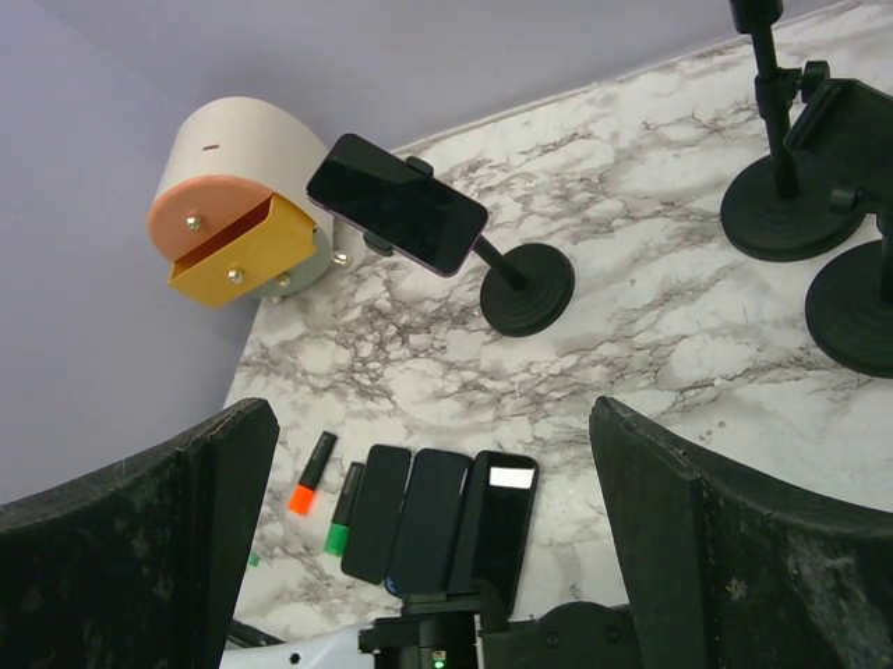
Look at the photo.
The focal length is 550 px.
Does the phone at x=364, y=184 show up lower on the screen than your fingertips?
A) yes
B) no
B

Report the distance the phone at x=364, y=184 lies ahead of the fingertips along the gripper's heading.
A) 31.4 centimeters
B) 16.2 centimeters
A

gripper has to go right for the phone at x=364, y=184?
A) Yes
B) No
B

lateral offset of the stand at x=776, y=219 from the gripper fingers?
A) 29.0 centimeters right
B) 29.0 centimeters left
A

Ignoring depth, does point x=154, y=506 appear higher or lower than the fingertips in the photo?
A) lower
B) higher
A

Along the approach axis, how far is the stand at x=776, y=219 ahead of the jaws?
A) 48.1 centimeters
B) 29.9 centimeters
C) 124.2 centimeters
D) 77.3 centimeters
B

